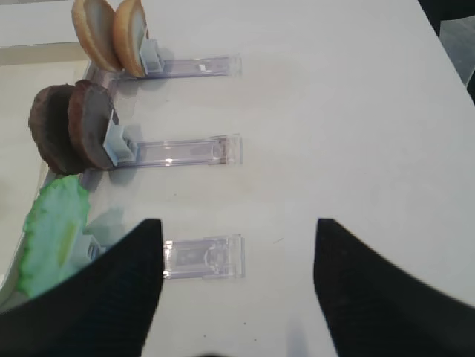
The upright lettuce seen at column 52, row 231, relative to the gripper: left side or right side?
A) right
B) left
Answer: B) left
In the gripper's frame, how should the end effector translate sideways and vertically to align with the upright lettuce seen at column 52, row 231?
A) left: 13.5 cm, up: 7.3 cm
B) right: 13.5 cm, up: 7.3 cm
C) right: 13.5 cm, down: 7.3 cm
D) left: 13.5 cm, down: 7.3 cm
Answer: D) left: 13.5 cm, down: 7.3 cm
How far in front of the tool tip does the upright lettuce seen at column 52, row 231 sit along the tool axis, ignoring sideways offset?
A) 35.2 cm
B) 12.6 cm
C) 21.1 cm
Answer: B) 12.6 cm
